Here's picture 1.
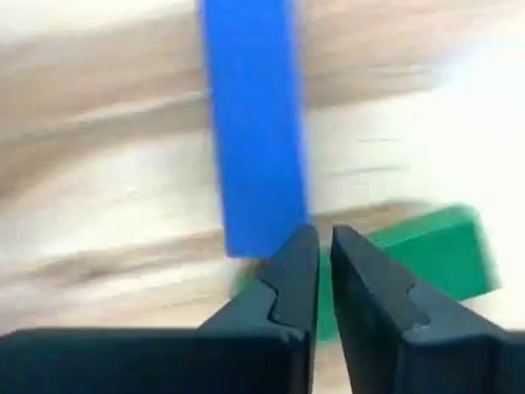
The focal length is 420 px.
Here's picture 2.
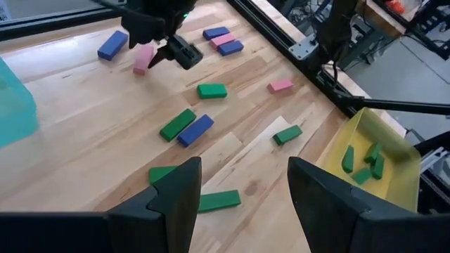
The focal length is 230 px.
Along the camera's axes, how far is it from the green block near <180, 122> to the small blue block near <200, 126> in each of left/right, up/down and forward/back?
right: 36 millimeters; down: 6 millimeters; forward: 12 millimeters
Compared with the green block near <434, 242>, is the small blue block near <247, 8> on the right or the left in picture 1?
left
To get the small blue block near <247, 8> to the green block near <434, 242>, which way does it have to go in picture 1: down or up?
down
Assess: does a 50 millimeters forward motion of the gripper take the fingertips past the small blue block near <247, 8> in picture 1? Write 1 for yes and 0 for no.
1
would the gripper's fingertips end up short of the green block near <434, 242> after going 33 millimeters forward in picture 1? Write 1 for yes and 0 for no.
0
